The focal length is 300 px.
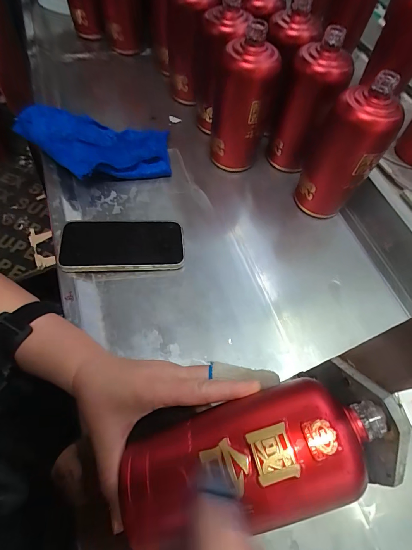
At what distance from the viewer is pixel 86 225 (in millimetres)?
404

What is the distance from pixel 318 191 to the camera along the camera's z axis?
1.414ft

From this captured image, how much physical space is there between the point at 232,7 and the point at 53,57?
1.308ft

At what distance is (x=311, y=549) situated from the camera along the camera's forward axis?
0.910ft

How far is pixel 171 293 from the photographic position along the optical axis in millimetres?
384

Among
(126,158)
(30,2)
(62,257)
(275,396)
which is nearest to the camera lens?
(275,396)

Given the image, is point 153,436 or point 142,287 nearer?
point 153,436

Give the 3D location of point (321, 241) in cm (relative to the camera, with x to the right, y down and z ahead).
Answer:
(20.3, -6.0, 53.6)

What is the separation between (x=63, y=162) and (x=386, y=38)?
0.56m

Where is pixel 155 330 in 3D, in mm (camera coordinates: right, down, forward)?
(-59, 65, 358)

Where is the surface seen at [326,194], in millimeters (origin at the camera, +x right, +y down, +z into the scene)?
(171, -113, 430)

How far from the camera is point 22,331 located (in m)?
0.28

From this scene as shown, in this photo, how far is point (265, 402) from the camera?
229 mm

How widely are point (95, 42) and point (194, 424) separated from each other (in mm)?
717

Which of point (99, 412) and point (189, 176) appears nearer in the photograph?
point (99, 412)

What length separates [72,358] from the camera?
0.916ft

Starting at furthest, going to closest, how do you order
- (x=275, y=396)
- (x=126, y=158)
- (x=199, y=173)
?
(x=199, y=173), (x=126, y=158), (x=275, y=396)

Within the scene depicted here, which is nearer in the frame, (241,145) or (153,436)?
(153,436)

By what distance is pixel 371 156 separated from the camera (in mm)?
372

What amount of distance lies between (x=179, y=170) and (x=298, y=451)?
42.4 cm

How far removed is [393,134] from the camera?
1.162 ft

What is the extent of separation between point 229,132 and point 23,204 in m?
0.43

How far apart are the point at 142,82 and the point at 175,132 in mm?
162
